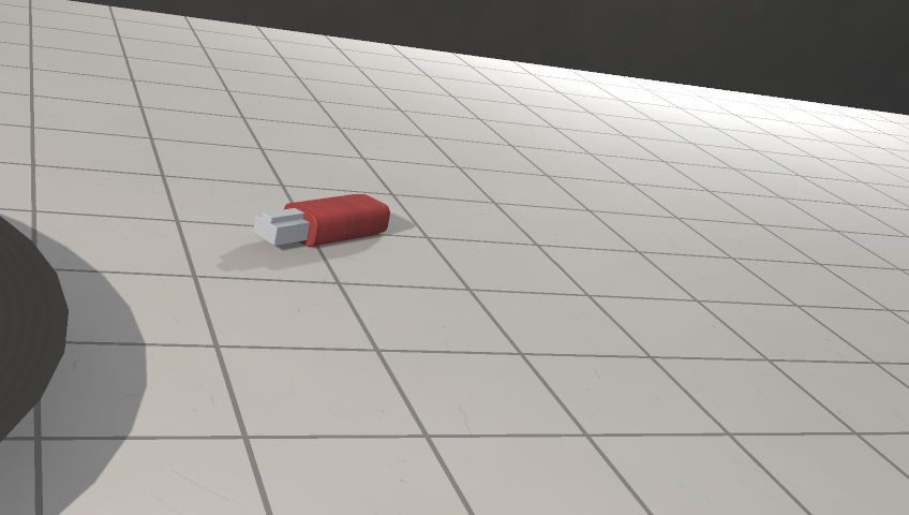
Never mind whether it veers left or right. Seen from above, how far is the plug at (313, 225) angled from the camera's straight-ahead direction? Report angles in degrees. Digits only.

37

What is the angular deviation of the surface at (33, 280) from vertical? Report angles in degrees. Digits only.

79

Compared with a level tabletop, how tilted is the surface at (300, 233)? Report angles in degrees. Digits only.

90

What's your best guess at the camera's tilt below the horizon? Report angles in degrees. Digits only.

20

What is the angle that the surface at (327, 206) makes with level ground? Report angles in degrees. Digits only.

0

